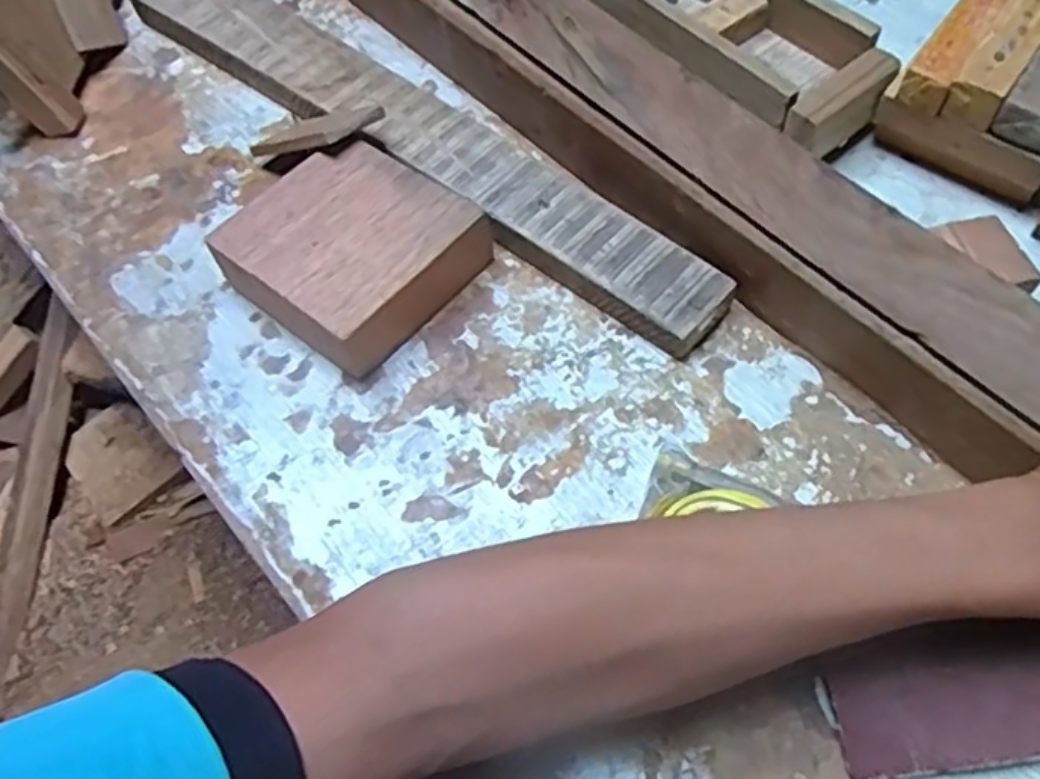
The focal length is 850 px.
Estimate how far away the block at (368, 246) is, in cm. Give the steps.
Edge pixels: (277, 322), (430, 179)
Real size ≈ 9.8 cm
Size in pixels = √((430 − 277)² + (322 − 179)²) = 209 px
Depth = focal length × real size / size in pixels = 850 × 9.8 / 209 = 39.9 cm
